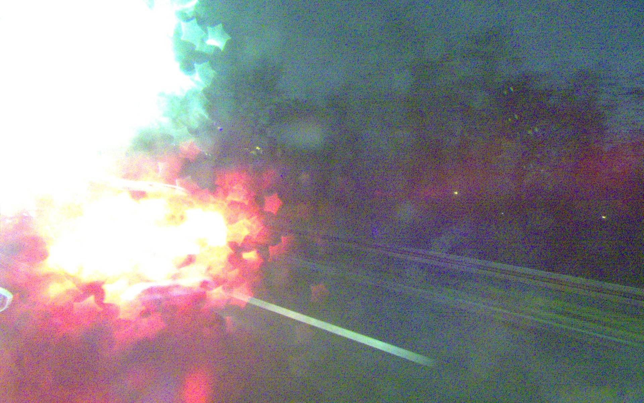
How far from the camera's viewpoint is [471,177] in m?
14.7

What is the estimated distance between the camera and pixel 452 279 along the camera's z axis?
8600 mm

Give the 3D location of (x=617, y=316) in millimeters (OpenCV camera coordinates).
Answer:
(6051, 2092, 6814)

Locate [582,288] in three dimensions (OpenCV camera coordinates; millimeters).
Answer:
(4769, 1390, 6093)

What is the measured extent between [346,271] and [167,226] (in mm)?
5540

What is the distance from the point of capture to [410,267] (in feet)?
32.2

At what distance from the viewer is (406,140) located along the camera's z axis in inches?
341

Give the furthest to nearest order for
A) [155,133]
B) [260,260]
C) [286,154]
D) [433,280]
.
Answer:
1. [286,154]
2. [155,133]
3. [260,260]
4. [433,280]

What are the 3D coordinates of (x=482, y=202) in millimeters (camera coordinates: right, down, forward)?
(6213, -320, 12918)

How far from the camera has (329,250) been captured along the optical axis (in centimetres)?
1114

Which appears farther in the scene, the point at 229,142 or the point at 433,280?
the point at 229,142

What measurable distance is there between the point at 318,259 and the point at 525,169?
11715mm

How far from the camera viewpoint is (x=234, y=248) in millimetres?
3746

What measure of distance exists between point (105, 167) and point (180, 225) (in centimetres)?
7282

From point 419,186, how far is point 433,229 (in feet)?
6.55

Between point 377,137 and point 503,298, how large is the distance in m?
4.70

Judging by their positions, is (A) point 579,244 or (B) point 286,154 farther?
(B) point 286,154

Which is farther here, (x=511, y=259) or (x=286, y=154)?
(x=286, y=154)

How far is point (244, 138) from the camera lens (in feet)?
45.8

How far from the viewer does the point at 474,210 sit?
12.4 m

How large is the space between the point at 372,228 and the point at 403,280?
10335 mm

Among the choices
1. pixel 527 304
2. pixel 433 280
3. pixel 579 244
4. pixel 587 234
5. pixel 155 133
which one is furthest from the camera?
pixel 155 133

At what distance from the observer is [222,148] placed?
43.8ft
